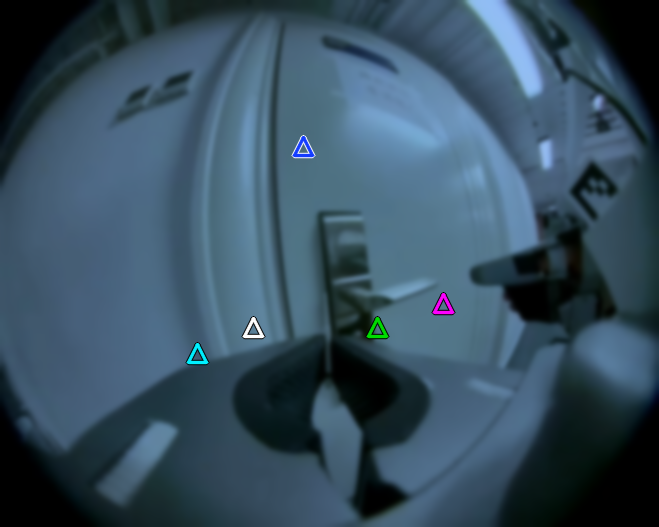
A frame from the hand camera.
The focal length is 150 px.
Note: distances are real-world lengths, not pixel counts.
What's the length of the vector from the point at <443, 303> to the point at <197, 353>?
Roughly 47.3 cm.
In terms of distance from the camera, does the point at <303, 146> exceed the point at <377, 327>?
No.
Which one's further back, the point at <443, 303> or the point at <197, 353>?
The point at <443, 303>.
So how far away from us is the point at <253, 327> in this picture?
Roughly 17.9 cm.
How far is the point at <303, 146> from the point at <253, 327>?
Roughly 27.3 cm.
